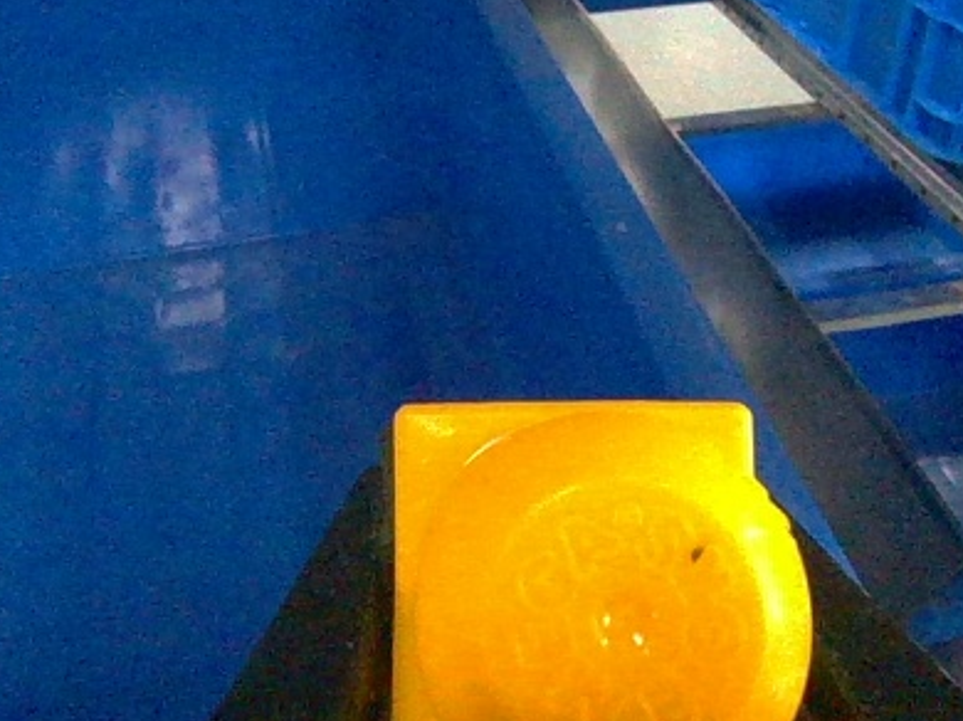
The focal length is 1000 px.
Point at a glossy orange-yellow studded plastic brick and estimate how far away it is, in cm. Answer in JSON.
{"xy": [598, 645], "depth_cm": 6.4}
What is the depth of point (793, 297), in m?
0.457
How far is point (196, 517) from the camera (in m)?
0.421
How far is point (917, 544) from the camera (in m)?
0.364
